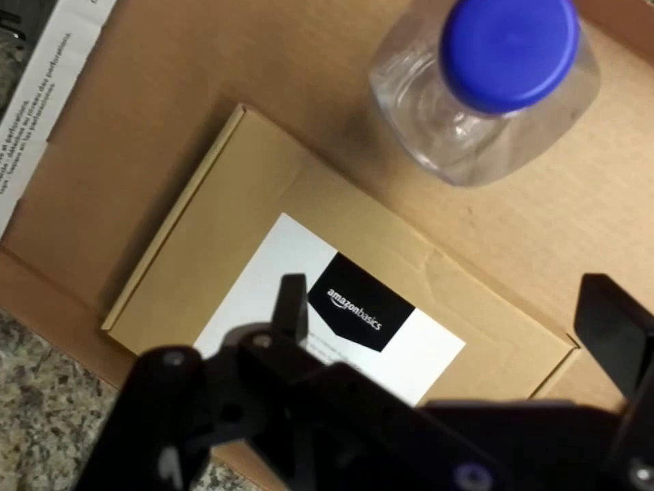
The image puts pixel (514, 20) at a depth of 0.107 meters.
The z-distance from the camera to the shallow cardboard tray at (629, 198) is 0.274 meters.
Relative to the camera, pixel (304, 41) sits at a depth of 0.290 meters.
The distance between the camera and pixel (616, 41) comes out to 0.261 meters.
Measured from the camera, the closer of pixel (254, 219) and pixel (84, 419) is pixel (254, 219).
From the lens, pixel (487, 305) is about 0.272 meters away.
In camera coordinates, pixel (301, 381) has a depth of 0.094 meters.
